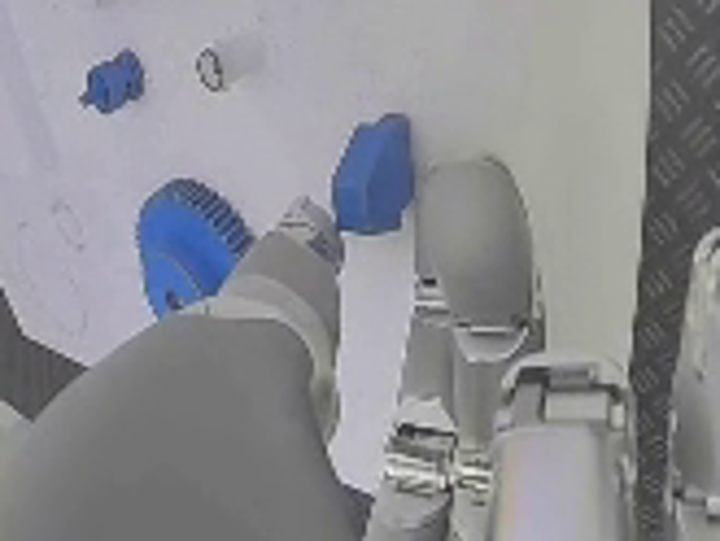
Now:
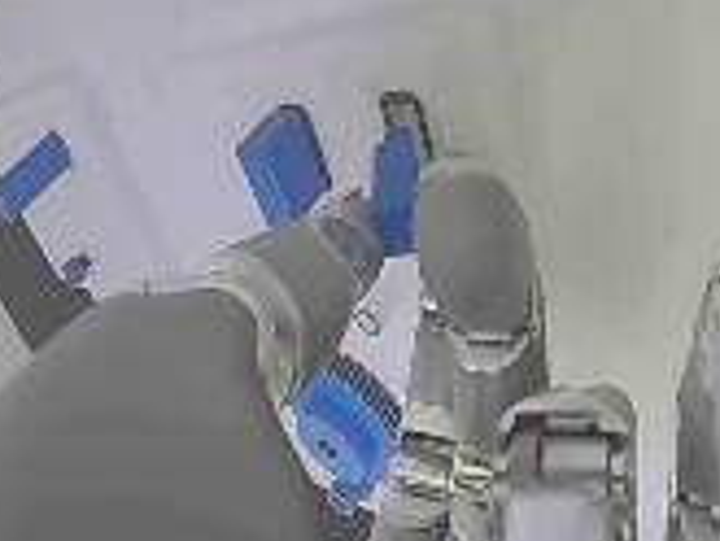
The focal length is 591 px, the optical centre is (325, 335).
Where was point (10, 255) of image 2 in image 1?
out of view
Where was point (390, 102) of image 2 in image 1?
out of view
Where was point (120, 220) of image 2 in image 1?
out of view
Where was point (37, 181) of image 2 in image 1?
out of view
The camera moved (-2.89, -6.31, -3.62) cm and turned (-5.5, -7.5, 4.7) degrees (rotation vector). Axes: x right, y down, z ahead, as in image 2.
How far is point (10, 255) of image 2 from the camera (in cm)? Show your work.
Match in image 1: out of view, so can't triangulate
Estimated depth ≈ 49.0 cm
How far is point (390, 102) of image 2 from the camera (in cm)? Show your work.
Match in image 1: out of view, so can't triangulate
Estimated depth ≈ 12.7 cm
